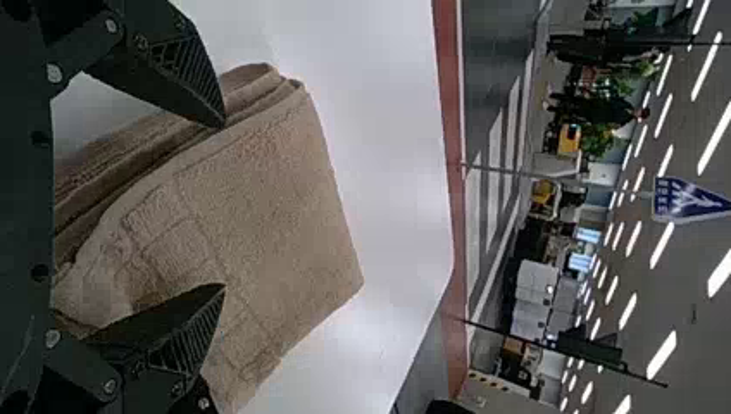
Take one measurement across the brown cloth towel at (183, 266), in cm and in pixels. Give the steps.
Real span ≈ 16.9 cm
Opposite edges: (77, 321), (336, 188)
Apparent span = sqrt((336 - 77)^2 + (321 - 188)^2) = 291 px
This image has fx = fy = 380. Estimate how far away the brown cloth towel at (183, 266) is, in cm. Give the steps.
Distance = focal length * real span / apparent span = 380 * 16.9 / 291 = 22.1 cm
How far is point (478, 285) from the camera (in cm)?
544.4
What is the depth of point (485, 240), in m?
5.32
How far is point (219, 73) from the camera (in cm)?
23.6
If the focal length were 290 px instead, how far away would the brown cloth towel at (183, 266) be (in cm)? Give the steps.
Distance = focal length * real span / apparent span = 290 * 16.9 / 291 = 16.8 cm
